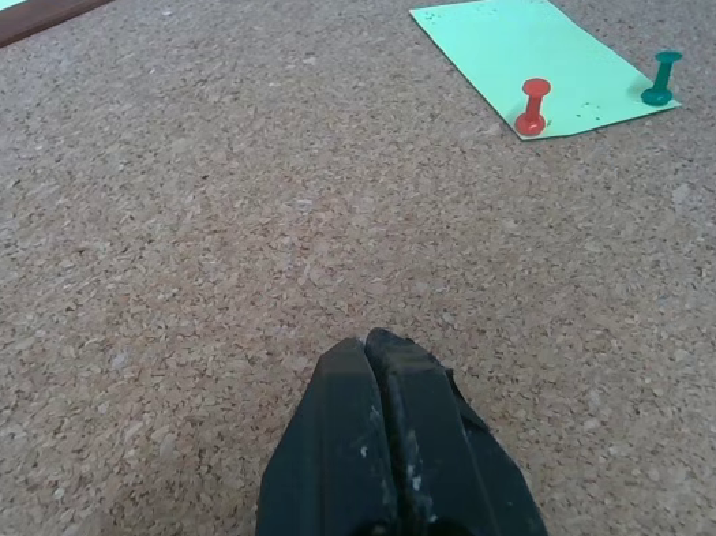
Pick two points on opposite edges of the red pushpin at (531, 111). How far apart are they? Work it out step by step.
Actual size: about 1.4 cm
Endpoints: (528, 135), (536, 79)
Size in pixels = sqrt((536 - 528)^2 + (135 - 79)^2) = 57 px
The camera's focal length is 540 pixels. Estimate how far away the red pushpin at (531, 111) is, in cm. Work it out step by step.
Depth = focal length * actual size / size in pixels = 540 * 1.4 / 57 = 13.3 cm
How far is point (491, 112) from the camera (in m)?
0.153
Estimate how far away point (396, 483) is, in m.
0.060
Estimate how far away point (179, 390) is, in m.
0.103
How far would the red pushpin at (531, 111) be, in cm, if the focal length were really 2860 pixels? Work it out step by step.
Depth = focal length * actual size / size in pixels = 2860 * 1.4 / 57 = 70.2 cm
